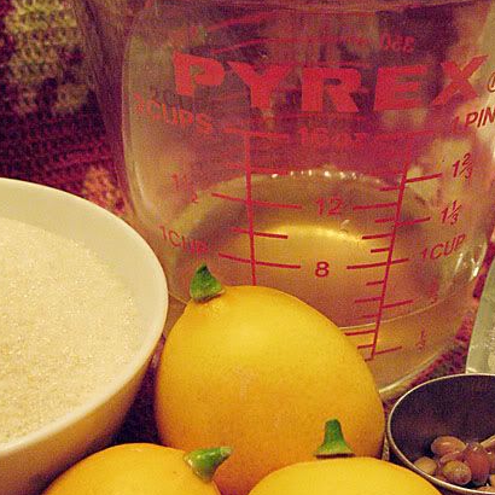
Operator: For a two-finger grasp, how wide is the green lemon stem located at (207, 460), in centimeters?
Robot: 0.8cm
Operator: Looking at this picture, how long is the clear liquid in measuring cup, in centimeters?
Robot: 9.1cm
